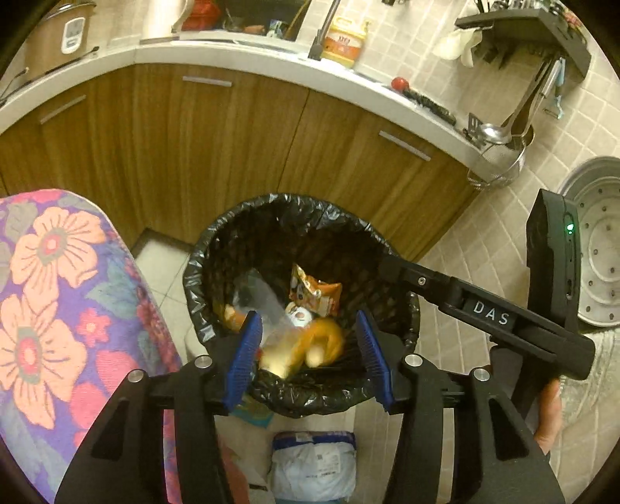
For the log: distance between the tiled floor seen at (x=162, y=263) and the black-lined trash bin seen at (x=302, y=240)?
about 82.5 cm
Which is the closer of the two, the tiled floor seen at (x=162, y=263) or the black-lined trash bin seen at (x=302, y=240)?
the black-lined trash bin
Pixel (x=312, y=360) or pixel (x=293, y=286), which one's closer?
pixel (x=312, y=360)
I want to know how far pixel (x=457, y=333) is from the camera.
about 48.9 cm
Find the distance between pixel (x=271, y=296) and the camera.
about 35.7 cm
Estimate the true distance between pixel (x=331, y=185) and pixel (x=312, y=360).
about 44.4 cm
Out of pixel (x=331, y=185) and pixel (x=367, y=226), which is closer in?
pixel (x=367, y=226)
